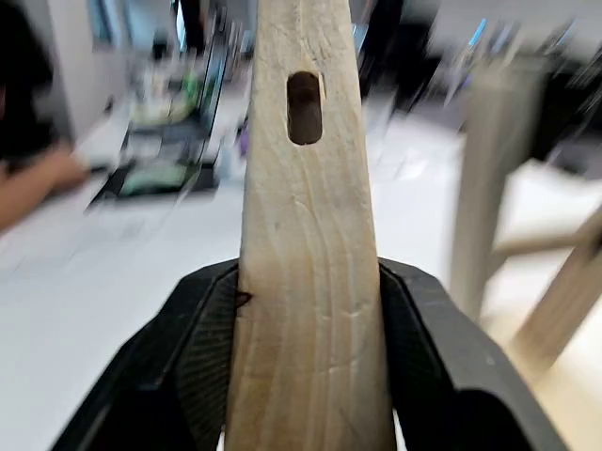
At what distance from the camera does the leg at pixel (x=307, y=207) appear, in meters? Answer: 0.085 m from the camera.
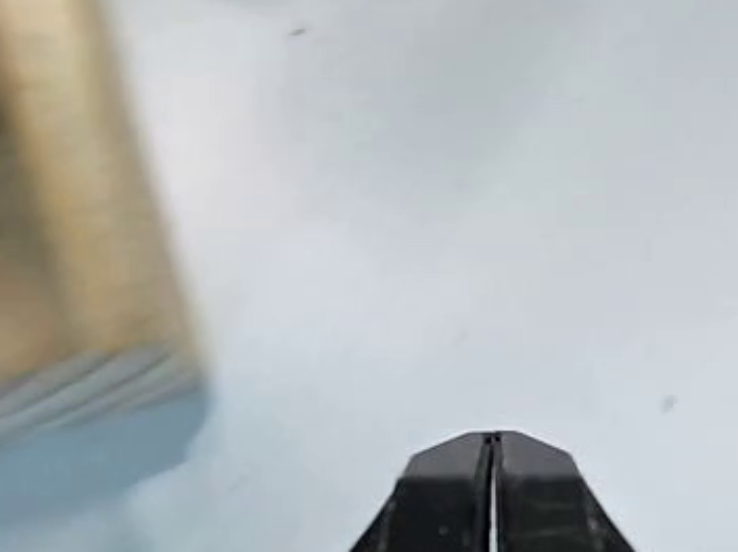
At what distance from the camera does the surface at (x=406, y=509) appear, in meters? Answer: 0.068 m from the camera.
